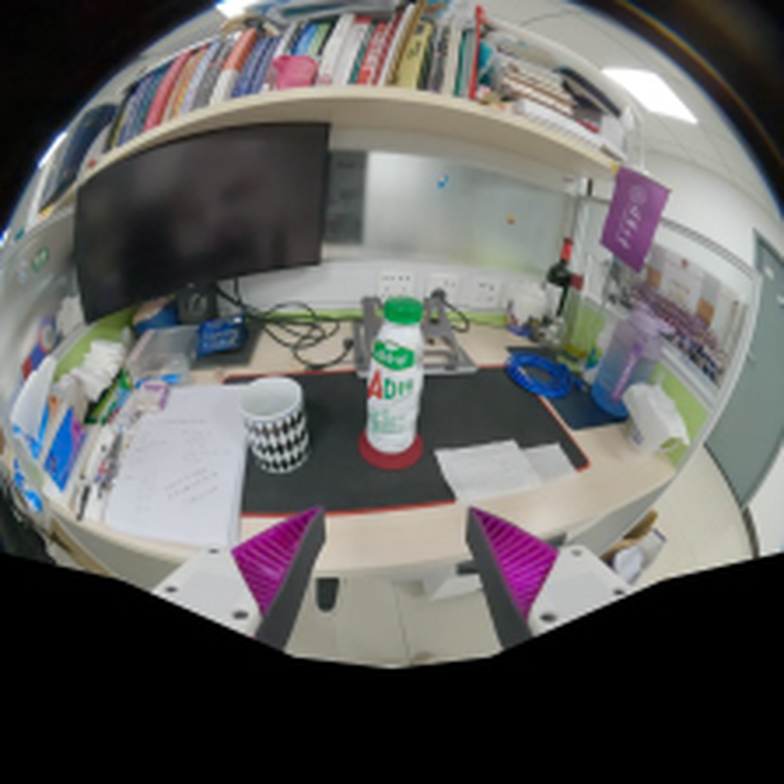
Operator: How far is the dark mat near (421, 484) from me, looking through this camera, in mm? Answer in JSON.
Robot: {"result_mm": 369}
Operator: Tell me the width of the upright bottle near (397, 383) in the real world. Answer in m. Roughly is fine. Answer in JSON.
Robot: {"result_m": 0.06}
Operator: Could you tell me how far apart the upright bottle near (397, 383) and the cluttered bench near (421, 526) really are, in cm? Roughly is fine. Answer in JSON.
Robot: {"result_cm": 17}
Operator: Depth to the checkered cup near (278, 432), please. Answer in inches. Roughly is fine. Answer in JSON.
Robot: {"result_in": 13}
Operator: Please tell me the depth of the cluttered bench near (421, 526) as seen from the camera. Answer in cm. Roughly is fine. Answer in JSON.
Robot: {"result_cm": 32}
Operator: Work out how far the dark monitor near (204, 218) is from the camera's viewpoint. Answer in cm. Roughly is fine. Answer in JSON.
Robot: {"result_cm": 42}
